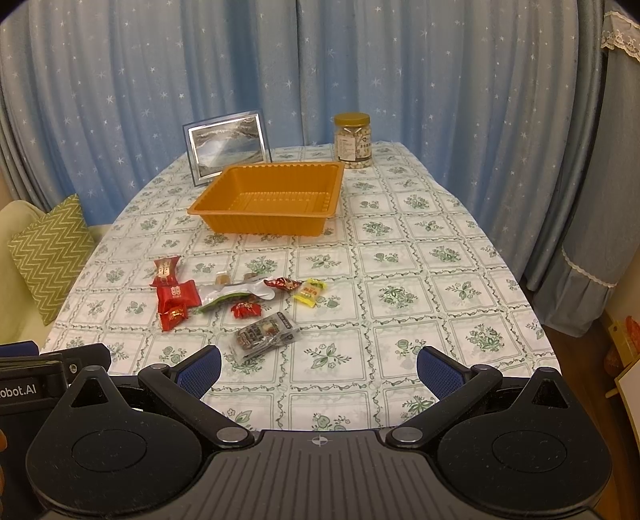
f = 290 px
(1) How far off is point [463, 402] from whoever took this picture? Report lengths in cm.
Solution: The camera is 6.6 cm from point [463, 402].
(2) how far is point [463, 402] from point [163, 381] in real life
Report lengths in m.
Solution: Just about 0.084 m.
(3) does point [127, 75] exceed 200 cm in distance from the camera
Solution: no
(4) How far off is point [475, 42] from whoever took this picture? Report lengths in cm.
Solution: The depth is 66.8 cm.
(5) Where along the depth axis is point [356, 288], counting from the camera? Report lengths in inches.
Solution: I'd say 16.7 in.
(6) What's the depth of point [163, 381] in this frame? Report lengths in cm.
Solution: Somewhere near 7.6 cm.
